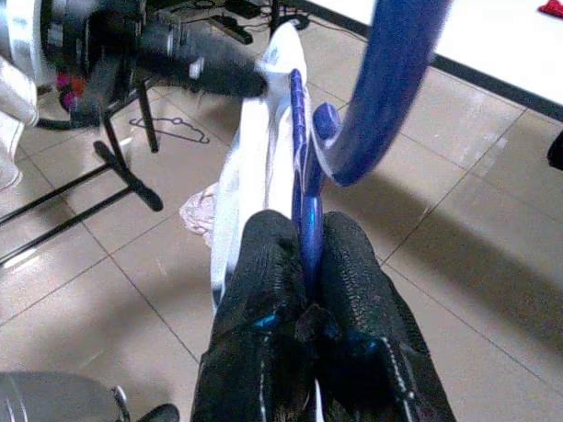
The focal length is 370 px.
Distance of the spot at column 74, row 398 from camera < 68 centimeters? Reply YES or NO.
YES.
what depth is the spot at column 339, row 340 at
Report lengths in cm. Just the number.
6
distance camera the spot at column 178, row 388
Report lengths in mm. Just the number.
860
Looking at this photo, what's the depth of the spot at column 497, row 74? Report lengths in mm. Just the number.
392
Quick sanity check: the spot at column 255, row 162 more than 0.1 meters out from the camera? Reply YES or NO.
YES.
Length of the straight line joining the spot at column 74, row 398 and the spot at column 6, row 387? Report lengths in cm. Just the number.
10
